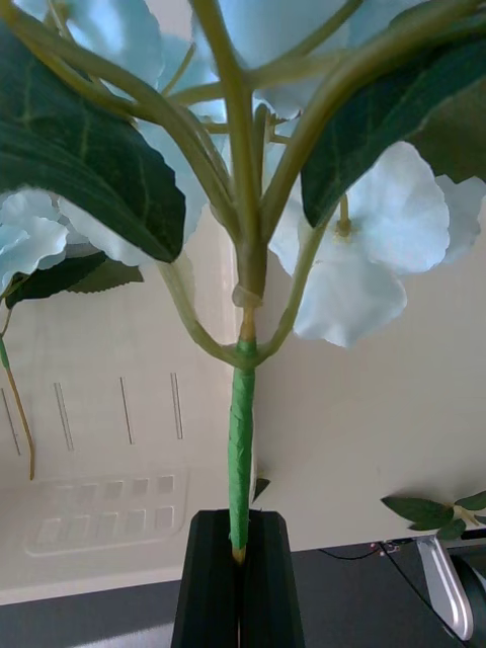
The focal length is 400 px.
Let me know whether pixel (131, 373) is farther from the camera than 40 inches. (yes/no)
No.
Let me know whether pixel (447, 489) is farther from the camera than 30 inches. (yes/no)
No.
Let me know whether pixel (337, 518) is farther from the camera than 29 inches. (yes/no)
No.
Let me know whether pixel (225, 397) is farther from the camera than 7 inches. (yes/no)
Yes.
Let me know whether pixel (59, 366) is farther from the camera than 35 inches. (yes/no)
No.
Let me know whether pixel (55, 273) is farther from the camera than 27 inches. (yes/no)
No.
